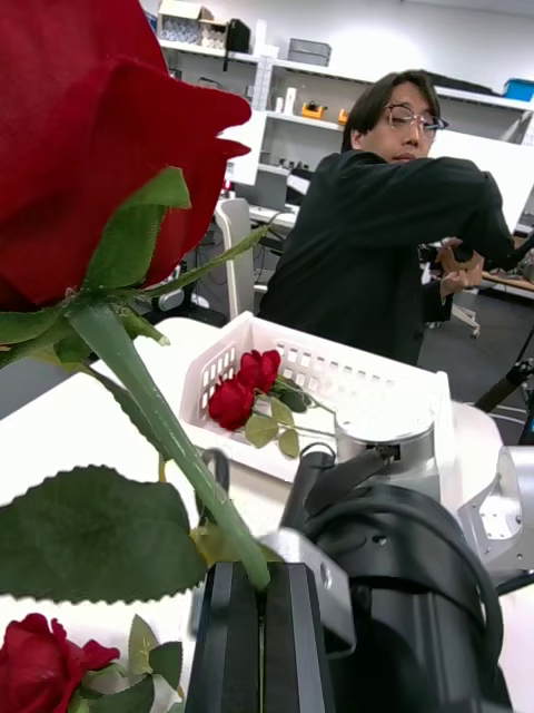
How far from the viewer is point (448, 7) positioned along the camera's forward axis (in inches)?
173.90

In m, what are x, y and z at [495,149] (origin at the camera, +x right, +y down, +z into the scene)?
(1.176, -1.054, 2.198)

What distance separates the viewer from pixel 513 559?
278 millimetres

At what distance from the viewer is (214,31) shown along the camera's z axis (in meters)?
5.040

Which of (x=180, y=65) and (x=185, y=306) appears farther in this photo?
(x=180, y=65)

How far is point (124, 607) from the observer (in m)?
0.400

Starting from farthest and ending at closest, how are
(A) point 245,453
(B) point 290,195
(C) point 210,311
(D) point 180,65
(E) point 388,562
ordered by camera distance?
(D) point 180,65
(B) point 290,195
(C) point 210,311
(A) point 245,453
(E) point 388,562

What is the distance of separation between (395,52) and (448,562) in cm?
576.8

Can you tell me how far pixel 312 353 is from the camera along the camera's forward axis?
2.527 feet

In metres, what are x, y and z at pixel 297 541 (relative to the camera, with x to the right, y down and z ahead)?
(0.010, 0.057, 0.135)

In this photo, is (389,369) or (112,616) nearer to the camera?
(112,616)

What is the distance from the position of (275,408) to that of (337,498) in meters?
0.420

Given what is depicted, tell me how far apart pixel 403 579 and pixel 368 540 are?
2.5 centimetres

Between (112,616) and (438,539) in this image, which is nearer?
(438,539)

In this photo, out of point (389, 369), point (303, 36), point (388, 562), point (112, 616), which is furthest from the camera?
point (303, 36)

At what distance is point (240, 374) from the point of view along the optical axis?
686 millimetres

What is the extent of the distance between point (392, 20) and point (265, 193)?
3227 mm

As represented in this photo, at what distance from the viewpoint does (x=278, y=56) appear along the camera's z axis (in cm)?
500.3

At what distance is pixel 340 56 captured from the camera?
15.774 feet

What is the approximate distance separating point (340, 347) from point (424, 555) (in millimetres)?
578

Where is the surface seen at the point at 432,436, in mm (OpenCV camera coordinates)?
(107, 51, 278)

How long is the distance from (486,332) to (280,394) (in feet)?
11.918

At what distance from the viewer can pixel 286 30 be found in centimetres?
488.3
